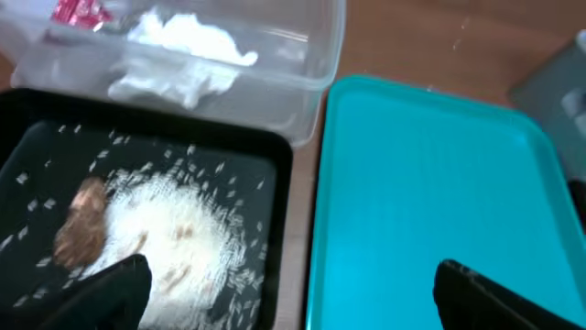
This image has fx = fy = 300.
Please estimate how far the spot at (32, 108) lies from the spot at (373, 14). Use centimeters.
46.6 centimeters

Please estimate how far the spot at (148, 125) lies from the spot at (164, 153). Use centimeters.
3.1 centimeters

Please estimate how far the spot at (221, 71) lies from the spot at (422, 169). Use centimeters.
24.8 centimeters

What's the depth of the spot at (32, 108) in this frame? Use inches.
10.9 inches

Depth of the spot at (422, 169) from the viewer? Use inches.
13.7 inches

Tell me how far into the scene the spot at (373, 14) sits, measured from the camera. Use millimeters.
478 millimeters

